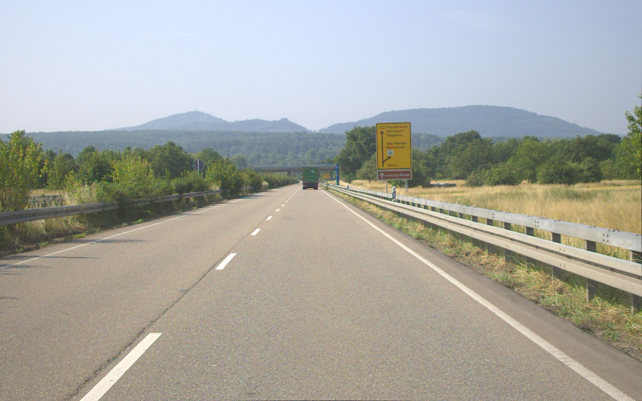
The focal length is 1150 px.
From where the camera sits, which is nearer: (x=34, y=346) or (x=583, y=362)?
(x=583, y=362)

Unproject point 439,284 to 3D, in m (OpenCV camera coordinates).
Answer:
(1.73, 1.25, 16.34)

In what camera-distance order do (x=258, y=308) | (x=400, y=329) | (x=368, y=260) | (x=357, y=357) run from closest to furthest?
(x=357, y=357)
(x=400, y=329)
(x=258, y=308)
(x=368, y=260)

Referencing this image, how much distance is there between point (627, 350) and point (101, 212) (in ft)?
97.0

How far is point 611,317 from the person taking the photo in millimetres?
12712

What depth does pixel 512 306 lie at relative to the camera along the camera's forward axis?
44.5ft

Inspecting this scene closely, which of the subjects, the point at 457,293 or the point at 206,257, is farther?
the point at 206,257

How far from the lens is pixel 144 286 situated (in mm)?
16114

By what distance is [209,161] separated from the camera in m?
77.9

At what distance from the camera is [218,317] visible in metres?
12.6

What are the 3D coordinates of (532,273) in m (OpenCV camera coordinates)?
(3.31, 1.18, 17.75)

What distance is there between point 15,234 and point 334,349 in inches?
698

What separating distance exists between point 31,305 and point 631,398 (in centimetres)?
800

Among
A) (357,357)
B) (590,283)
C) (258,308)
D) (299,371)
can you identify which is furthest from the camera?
(590,283)

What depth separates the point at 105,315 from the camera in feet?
41.8

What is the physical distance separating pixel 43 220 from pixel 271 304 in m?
17.1

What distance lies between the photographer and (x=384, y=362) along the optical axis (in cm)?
957

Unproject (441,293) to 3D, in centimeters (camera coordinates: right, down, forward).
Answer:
(161, 127, 1508)

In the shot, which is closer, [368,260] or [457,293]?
[457,293]

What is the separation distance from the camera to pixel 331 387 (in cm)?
843

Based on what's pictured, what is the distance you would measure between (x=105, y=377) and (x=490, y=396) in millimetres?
2962

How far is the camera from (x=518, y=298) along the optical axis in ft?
47.5

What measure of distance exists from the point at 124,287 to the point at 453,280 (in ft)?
15.7
